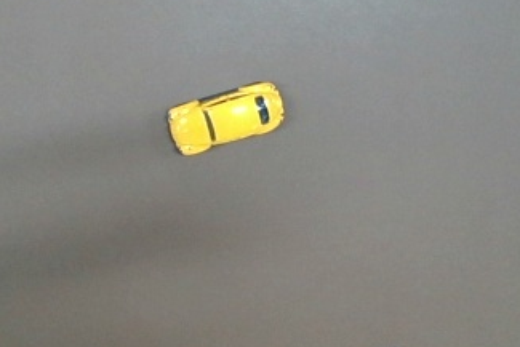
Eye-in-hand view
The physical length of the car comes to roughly 110 millimetres.
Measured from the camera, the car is 561 millimetres away.
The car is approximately 44 millimetres in width.
